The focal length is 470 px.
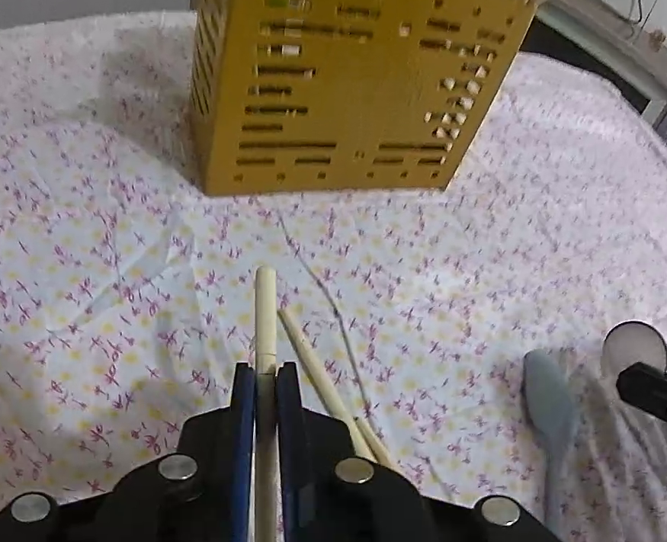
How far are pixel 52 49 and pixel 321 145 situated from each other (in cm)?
21.6

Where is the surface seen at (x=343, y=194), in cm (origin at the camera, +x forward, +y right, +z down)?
(25.7, 0.6, -4.2)

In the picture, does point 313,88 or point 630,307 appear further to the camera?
point 630,307

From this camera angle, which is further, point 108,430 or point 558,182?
point 558,182

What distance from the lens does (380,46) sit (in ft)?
0.614

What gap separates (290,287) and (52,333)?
4.10 inches

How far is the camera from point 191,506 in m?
0.070

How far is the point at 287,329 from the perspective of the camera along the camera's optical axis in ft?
0.641

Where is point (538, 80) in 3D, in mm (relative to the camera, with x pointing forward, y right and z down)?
(450, 229, -202)

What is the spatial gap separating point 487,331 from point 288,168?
12.9cm

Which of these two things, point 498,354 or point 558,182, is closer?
point 498,354

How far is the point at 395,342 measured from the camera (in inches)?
8.21

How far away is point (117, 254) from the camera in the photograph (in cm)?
19.1

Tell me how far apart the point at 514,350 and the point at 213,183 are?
0.568 ft

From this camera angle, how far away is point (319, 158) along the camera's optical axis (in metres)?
0.233

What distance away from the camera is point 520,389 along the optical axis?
0.214 m

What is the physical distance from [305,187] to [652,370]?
207 millimetres

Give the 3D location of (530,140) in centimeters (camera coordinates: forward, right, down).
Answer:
(35.8, 16.6, -10.6)

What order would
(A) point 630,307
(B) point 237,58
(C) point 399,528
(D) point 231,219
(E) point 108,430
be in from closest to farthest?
(C) point 399,528 < (E) point 108,430 < (B) point 237,58 < (D) point 231,219 < (A) point 630,307

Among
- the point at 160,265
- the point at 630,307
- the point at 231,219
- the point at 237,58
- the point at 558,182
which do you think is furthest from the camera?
the point at 558,182

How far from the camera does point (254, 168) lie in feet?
0.739

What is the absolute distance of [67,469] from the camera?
0.136 metres

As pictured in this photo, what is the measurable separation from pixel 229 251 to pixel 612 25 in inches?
46.22
